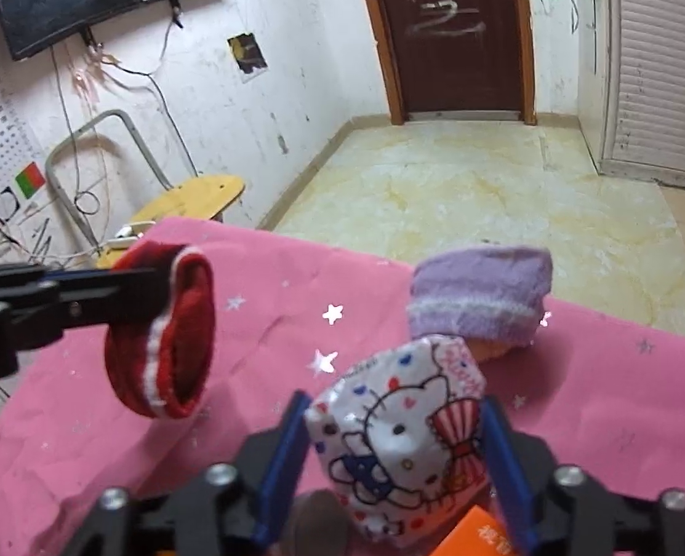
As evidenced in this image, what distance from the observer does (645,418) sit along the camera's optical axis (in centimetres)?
10.4

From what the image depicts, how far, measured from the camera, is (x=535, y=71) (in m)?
1.734

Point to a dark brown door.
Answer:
(450, 18)

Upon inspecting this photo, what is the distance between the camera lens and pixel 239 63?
140.4 cm

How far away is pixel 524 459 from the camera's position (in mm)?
75

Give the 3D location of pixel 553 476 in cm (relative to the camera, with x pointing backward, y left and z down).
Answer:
(-6.6, -4.6, 4.4)

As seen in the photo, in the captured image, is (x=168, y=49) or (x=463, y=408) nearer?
(x=463, y=408)

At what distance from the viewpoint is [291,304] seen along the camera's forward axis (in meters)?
0.204

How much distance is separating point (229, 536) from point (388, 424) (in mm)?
54

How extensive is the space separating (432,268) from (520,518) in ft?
0.348

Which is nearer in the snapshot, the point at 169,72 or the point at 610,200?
the point at 169,72

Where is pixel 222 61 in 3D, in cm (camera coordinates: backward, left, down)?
(-131.0, 51.2, -88.4)

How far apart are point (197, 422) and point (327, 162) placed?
210.5 centimetres

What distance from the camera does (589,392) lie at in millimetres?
121

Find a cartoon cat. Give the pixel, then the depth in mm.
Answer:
(400, 443), 97 mm

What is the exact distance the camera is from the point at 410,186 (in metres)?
1.714

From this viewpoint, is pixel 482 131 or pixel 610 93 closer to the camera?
pixel 610 93

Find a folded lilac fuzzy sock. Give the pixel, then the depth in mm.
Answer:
(480,295), 132 mm

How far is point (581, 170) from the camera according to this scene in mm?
1494

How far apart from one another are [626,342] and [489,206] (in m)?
1.443
